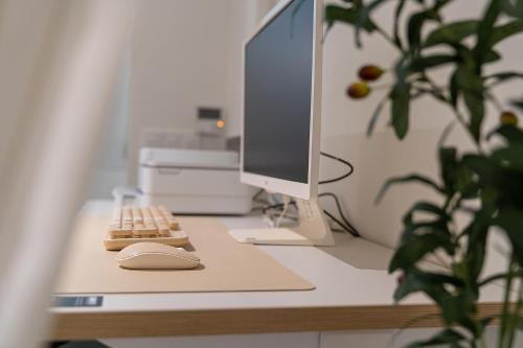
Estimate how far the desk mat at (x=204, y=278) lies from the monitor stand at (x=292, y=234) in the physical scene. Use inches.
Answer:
16.8 inches.
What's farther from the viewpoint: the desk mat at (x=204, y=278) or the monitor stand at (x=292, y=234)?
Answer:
The monitor stand.
